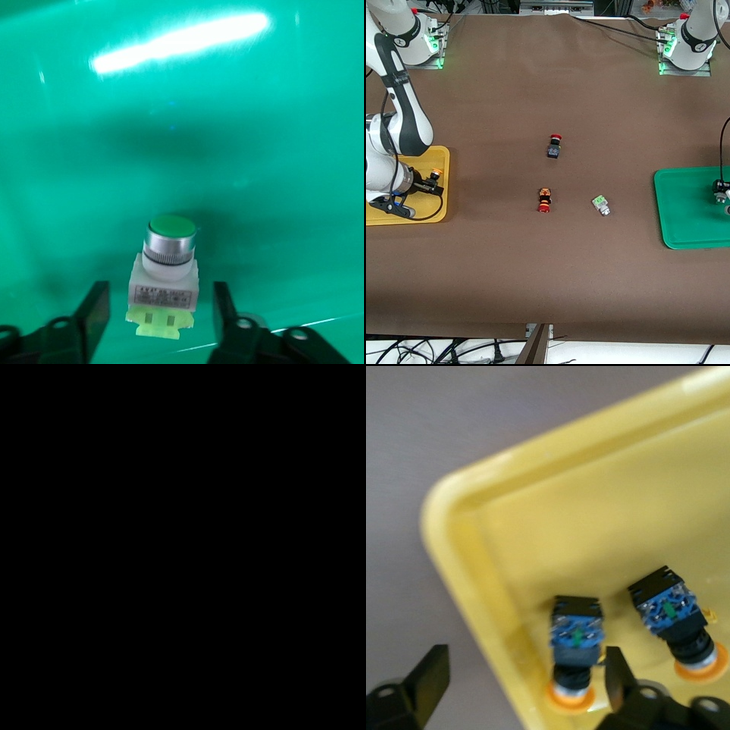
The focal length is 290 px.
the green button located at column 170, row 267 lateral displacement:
right by 6 millimeters
